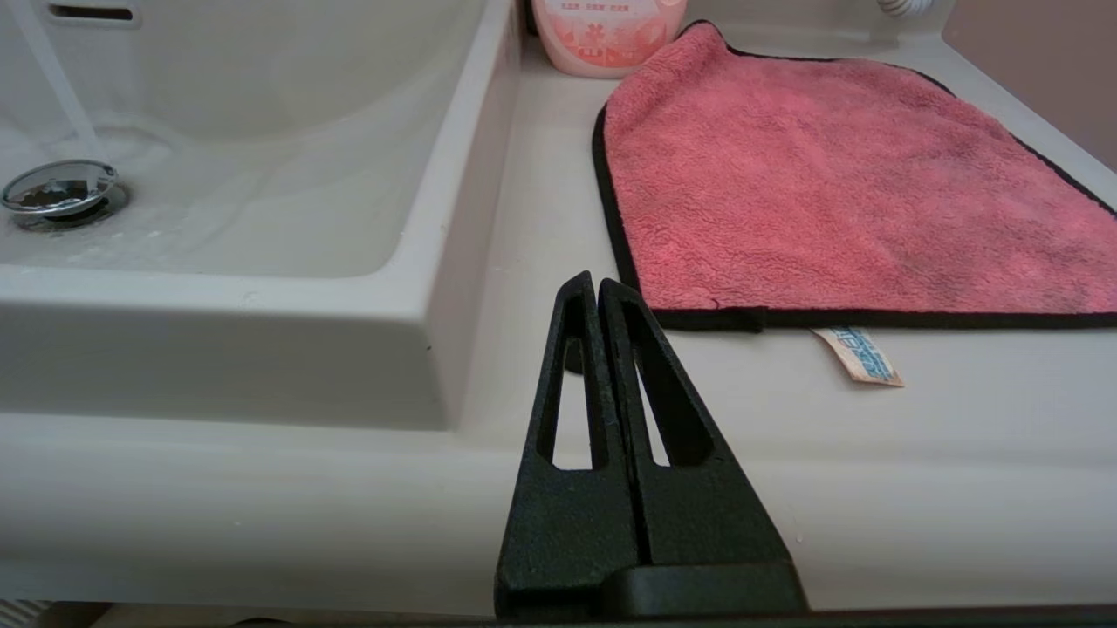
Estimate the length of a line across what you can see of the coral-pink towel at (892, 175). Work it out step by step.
True size ≈ 27.9 cm
Edge pixels: (598, 175), (1067, 175)
Size in pixels = 1067 − 598 = 469 px
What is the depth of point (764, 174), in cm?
31.6
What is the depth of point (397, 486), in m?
0.175
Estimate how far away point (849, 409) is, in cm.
20.8
